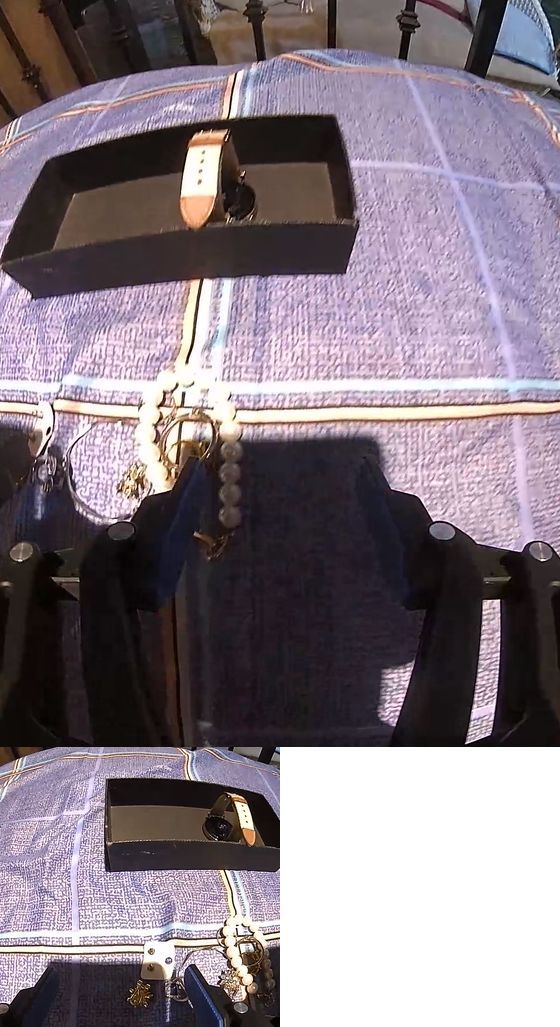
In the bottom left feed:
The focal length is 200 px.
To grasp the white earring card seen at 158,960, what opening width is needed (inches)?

1.0 in

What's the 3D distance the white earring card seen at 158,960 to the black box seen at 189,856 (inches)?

3.7 in

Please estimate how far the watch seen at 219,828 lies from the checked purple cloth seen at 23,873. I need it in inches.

8.5 in

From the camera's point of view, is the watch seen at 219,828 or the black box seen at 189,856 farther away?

the watch

